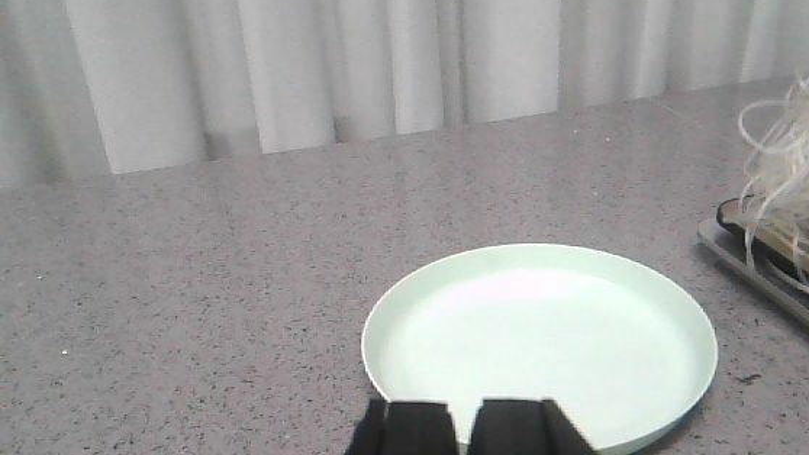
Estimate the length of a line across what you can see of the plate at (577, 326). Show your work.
Actual size ≈ 17.9 cm
Edge pixels: (361, 340), (716, 358)
Size in pixels = √((716 - 361)² + (358 - 340)²) = 355 px
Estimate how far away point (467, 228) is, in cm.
52.1
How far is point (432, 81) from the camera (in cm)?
69.0
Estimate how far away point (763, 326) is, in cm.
40.1
